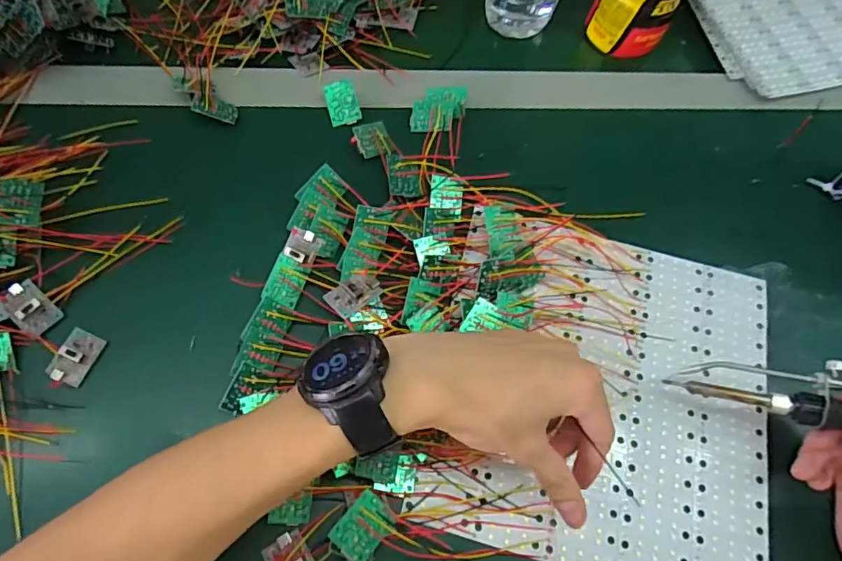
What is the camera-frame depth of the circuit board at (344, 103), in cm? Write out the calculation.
Opposite edges: (337, 80), (350, 125)
Real size across the view ≈ 4.0 cm
Size in pixels = √((350 − 337)² + (125 − 80)²) = 47 px
Focal length ≈ 520 px
Depth = focal length × real size / size in pixels = 520 × 4.0 / 47 = 44.3 cm
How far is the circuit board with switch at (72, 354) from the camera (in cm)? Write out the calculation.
Opposite edges: (91, 333), (59, 383)
Real size across the view ≈ 4.1 cm
Size in pixels = √((91 − 59)² + (383 − 333)²) = 59 px
Depth = focal length × real size / size in pixels = 520 × 4.1 / 59 = 36.1 cm
